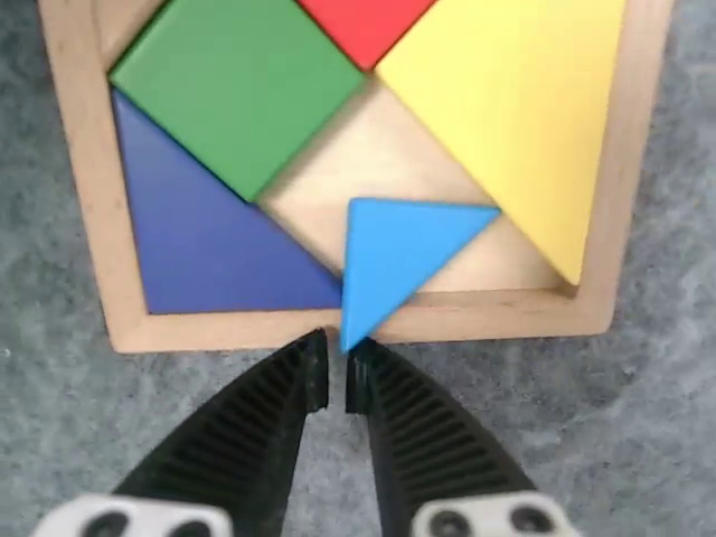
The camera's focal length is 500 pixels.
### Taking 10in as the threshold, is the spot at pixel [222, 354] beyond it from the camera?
no

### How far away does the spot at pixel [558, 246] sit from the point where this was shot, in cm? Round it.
12cm

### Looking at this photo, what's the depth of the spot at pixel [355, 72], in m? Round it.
0.10m

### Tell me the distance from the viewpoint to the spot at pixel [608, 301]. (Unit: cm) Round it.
12cm

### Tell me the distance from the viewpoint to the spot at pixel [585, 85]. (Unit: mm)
105mm

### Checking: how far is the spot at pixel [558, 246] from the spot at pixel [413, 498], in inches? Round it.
3in

